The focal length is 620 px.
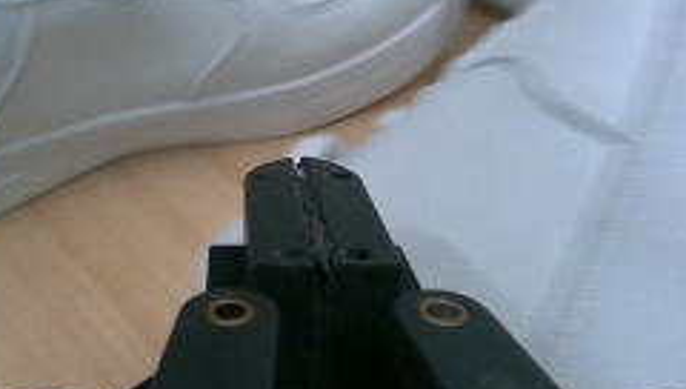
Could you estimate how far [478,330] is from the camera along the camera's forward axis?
0.07 meters

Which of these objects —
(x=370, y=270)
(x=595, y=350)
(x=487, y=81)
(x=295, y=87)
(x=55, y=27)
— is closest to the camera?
(x=370, y=270)

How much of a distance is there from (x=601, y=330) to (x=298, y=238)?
59mm

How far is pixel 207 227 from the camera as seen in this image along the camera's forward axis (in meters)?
0.23

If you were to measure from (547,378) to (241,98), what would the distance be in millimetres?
185

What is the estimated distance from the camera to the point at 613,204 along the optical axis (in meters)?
0.12

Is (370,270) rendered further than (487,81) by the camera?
No

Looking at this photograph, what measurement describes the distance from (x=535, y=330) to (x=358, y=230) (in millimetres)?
44

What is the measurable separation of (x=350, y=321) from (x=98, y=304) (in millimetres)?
162

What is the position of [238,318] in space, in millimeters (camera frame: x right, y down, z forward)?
(-12, 14, 70)

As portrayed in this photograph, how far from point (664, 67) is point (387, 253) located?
0.284 ft

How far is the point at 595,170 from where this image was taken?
0.422 feet

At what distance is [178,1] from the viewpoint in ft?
0.65

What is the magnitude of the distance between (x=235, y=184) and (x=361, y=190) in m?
0.15

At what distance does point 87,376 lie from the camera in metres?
0.20

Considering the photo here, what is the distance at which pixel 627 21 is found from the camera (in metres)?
0.15

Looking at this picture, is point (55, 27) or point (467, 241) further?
point (55, 27)

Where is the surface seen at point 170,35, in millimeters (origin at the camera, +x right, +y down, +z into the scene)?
(-59, -54, 204)

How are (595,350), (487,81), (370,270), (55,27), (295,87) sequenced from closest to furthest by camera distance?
(370,270) → (595,350) → (487,81) → (55,27) → (295,87)

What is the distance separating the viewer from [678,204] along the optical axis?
122 millimetres

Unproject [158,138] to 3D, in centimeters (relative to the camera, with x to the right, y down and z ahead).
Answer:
(-7.3, -2.2, 23.8)

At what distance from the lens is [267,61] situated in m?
0.22

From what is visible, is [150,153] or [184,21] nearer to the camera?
[184,21]
